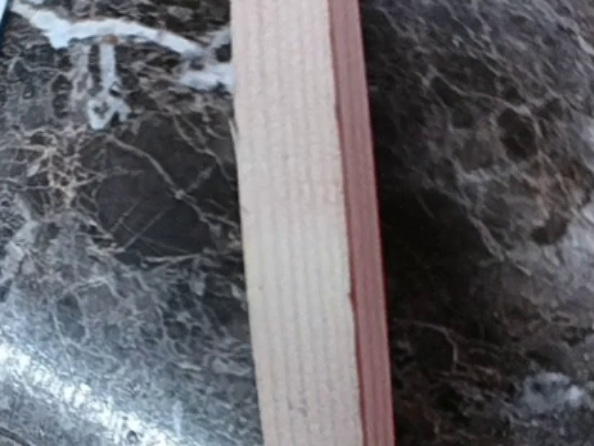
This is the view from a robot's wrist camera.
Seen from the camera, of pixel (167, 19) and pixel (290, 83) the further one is pixel (167, 19).
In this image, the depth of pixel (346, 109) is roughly 0.078 m.
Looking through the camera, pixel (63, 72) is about 0.115 m away.
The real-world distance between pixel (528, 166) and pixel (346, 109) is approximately 0.043 m.
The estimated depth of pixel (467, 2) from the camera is 0.100 m.
